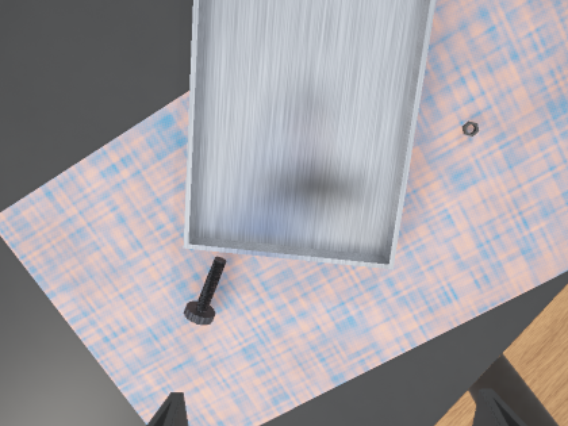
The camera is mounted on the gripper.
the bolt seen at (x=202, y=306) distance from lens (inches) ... 13.6
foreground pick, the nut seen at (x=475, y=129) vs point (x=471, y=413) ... nut seen at (x=475, y=129)
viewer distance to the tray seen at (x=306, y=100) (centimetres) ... 31.6
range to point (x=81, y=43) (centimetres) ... 31.9
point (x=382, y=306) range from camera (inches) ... 14.0
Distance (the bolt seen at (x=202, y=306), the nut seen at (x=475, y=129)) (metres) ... 0.242
